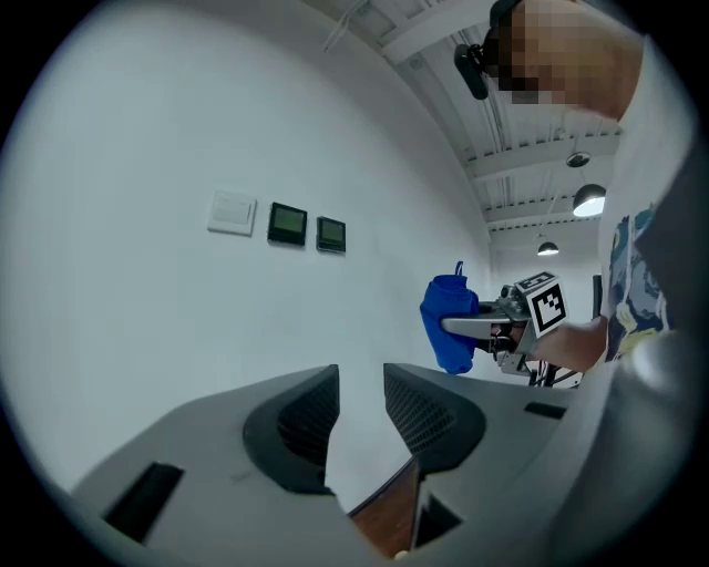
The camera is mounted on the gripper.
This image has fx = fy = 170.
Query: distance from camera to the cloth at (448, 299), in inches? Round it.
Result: The cloth at (448, 299) sits about 9 in away.
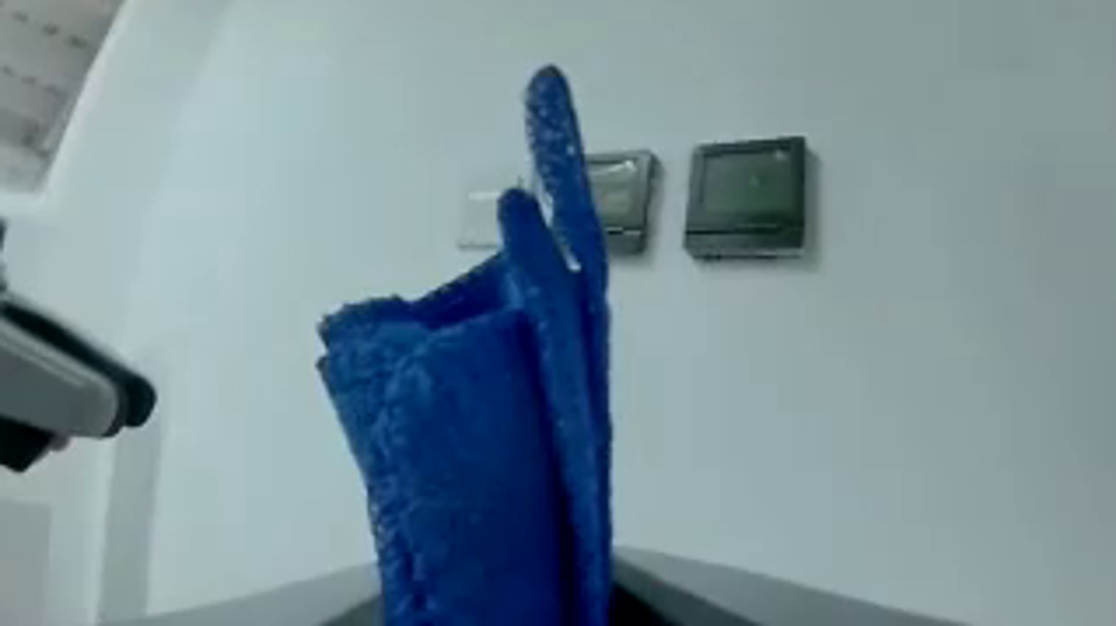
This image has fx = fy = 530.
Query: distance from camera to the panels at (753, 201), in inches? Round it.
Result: The panels at (753, 201) sits about 14 in away.
